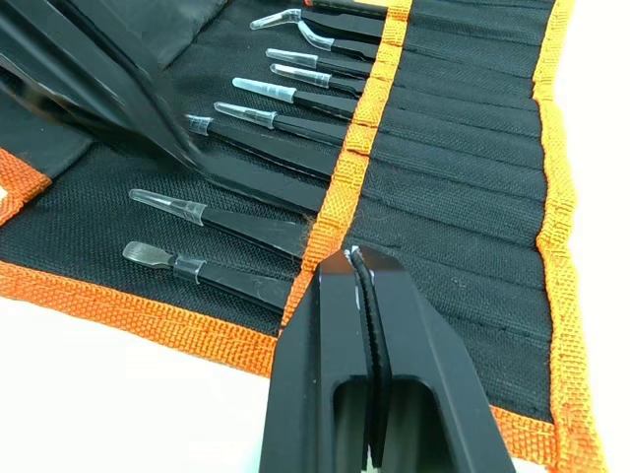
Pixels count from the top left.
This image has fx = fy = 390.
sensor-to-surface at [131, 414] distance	3.6 inches
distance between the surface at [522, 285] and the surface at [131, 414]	4.2 inches
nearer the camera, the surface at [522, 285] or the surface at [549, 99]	the surface at [522, 285]
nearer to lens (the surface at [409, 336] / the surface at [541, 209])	the surface at [409, 336]
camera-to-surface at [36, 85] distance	3.8 inches
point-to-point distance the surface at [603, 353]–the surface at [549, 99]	3.9 inches
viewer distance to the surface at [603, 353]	3.8 inches
